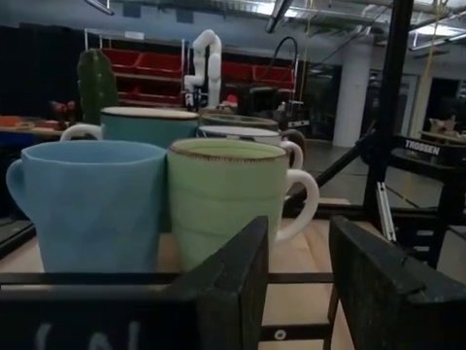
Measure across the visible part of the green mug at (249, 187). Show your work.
Physical size ≈ 10.9 cm
Endpoints: (171, 208), (307, 173)
Size in the image = √((307 - 171)² + (208 - 173)²) = 140 px
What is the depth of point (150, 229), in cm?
21.9
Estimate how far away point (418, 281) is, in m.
0.062
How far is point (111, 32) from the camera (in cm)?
440.6
